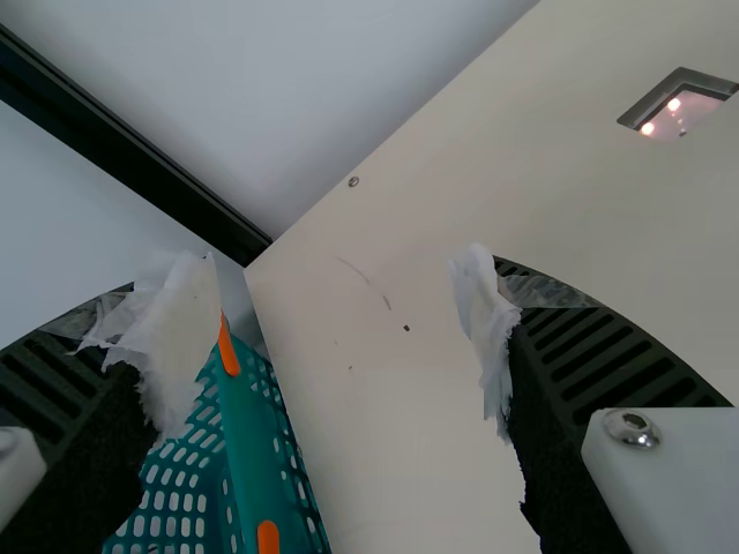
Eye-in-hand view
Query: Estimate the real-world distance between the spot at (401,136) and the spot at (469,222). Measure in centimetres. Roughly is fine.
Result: 17 centimetres.
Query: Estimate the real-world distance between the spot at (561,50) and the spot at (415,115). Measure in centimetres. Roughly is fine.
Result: 16 centimetres.
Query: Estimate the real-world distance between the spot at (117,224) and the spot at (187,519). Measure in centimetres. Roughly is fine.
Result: 32 centimetres.
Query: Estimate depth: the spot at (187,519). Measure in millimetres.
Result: 384 millimetres.
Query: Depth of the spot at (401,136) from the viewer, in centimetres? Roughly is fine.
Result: 51 centimetres.
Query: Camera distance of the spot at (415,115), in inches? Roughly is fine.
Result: 20 inches.
